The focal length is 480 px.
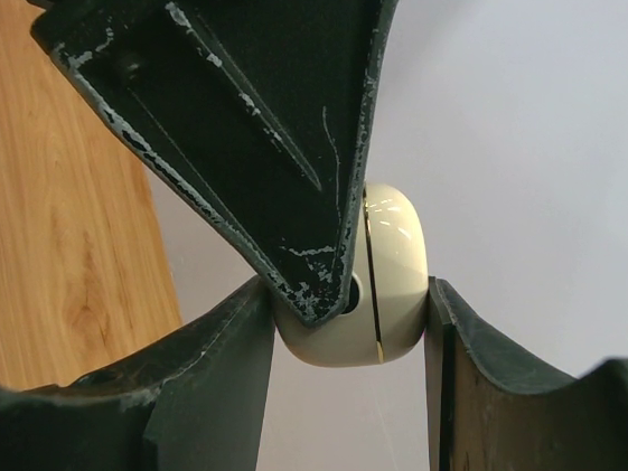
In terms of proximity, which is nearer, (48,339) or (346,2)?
(346,2)

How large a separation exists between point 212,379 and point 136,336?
0.544 metres

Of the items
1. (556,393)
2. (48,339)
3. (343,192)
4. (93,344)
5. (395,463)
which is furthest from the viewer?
(395,463)

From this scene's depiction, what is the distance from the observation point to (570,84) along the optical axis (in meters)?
0.522

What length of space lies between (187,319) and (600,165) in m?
0.554

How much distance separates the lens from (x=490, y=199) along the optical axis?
54.4cm

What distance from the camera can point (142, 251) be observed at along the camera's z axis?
647 millimetres

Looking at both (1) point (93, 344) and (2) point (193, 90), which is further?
(1) point (93, 344)

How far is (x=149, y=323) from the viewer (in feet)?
2.021

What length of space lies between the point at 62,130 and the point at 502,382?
2.066 feet

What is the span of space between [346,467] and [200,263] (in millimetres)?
324

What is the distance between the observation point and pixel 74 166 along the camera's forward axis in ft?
1.931

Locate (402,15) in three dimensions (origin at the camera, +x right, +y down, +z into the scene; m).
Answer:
(0.111, -0.276, 0.589)

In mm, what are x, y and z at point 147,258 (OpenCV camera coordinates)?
(-216, 31, 651)

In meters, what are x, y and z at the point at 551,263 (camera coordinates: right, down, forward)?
(0.269, 0.032, 0.520)

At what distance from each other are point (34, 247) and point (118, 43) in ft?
1.591

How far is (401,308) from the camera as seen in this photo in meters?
0.127

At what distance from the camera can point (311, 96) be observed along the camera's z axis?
102 mm

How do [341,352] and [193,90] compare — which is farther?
[341,352]

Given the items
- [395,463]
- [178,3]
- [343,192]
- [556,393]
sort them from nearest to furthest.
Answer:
[556,393]
[178,3]
[343,192]
[395,463]

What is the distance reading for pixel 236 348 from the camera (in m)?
0.104

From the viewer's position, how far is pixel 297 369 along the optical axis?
0.618m

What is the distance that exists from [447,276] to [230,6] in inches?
19.84
